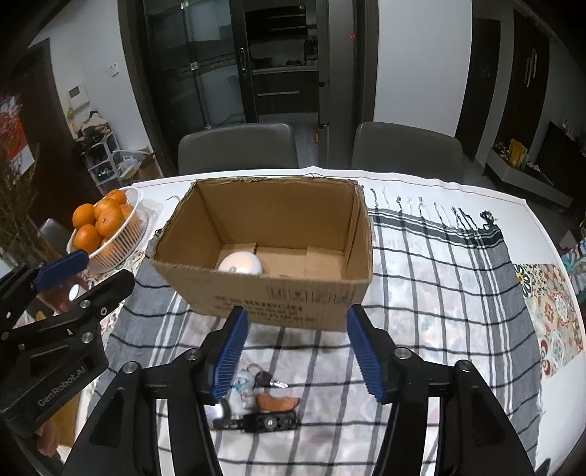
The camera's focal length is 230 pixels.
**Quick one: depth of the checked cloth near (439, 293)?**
322 mm

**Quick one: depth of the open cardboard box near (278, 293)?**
212 mm

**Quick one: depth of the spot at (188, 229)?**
287 mm

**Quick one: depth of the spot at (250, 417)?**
213 mm

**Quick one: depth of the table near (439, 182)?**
515 mm

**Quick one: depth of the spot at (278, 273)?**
359 mm

